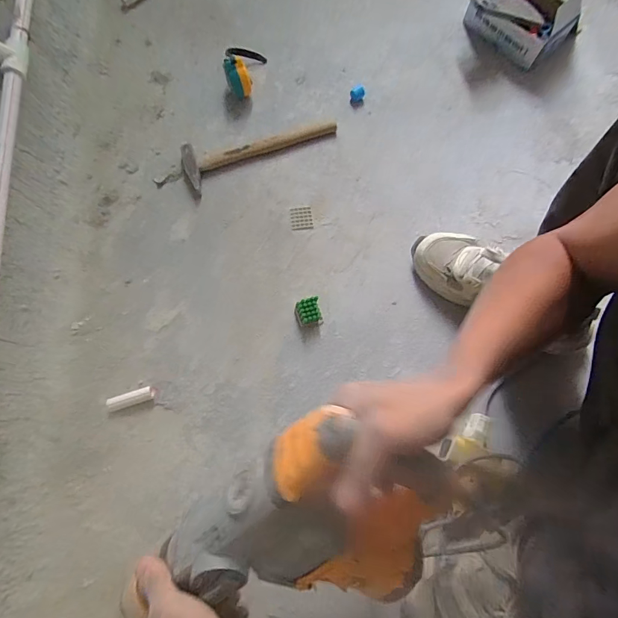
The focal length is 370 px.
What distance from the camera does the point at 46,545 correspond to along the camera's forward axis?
0.53m

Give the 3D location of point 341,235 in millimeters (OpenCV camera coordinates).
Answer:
(59, -134, 675)

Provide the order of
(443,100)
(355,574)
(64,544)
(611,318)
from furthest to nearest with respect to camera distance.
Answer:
(443,100) → (64,544) → (611,318) → (355,574)

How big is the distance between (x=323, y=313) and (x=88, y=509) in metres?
0.46

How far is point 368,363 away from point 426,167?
1.301 ft

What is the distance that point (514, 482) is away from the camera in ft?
1.76

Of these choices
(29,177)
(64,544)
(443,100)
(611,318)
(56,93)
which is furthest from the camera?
(443,100)

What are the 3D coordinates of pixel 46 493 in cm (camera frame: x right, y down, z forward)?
(-37.5, 26.4, 53.4)

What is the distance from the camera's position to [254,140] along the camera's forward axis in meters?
0.71

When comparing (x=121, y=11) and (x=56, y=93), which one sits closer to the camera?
(x=56, y=93)

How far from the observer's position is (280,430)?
22.96 inches

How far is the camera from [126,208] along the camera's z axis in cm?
67.3

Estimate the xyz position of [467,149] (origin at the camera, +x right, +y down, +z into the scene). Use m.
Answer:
(0.305, -0.306, 0.718)

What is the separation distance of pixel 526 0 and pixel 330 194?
0.57m

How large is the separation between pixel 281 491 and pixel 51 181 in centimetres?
64.7

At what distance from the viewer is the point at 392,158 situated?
72.2 cm

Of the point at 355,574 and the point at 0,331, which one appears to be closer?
the point at 355,574

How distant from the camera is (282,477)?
0.29 metres

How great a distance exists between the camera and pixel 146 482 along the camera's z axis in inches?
22.17

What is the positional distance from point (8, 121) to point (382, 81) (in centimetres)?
67.5

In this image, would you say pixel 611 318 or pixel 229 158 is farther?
pixel 229 158

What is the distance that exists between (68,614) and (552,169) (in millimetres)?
1053

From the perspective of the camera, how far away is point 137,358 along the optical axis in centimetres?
61.0
